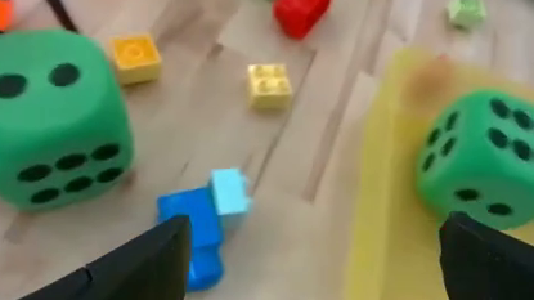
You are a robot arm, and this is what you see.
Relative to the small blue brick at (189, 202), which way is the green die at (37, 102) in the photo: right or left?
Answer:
left
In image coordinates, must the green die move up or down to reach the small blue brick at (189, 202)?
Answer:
down
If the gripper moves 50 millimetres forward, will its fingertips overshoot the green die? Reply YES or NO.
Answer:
NO
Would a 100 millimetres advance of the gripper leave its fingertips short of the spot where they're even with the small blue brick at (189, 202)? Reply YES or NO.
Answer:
YES
